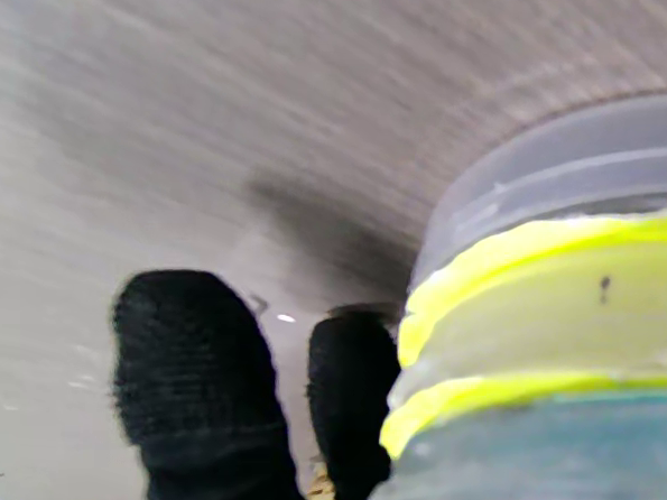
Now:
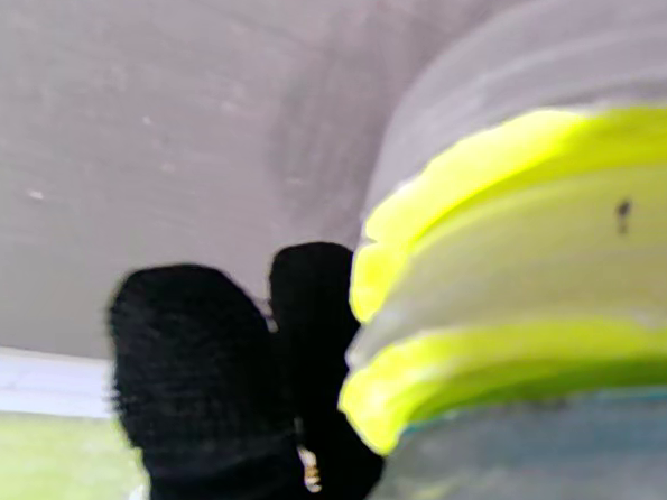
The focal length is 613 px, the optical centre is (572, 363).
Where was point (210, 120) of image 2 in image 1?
[63, 393]
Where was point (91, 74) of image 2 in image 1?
out of view
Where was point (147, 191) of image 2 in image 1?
out of view
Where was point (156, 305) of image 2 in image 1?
on the gripper
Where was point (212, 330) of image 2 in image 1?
on the gripper
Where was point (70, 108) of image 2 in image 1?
out of view
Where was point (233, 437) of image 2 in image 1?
on the gripper
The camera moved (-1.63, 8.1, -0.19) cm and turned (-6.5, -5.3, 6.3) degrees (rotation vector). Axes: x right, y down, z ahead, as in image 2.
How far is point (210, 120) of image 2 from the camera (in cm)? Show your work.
In image 1: (63, 393)
Lens distortion: small
Corrected for the turn = (63, 393) rotated by (6.5, 5.3, -6.3) degrees = (156, 373)
Parallax in y = 373 − 120 = 253 px
Pixels from centre = 373 − 363 = 10 px
Depth = (focal length × move down − pixels from centre × move ahead) ÷ parallax = (613 × 8.1 − 10 × (-0.19)) ÷ 253 = (4965.3 − (-1.9)) ÷ 253 = 4967.2 ÷ 253 = 19.6 cm
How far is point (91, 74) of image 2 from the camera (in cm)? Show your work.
In image 1: out of view, so can't triangulate
Estimated depth ≈ 17.3 cm
